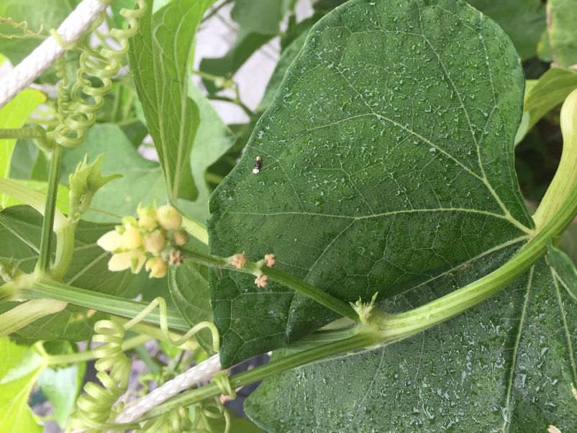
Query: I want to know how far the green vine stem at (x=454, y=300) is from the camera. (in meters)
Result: around 0.165 m
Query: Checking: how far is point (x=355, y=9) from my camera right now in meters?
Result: around 0.162 m
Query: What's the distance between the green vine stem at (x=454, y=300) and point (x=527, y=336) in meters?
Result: around 0.022 m
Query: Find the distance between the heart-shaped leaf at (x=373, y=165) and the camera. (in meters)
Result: around 0.169 m
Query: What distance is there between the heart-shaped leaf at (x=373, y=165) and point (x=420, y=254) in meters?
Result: around 0.026 m
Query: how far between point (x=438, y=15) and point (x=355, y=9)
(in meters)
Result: around 0.019 m
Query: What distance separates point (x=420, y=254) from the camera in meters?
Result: around 0.177 m
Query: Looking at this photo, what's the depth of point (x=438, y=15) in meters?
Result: around 0.163 m
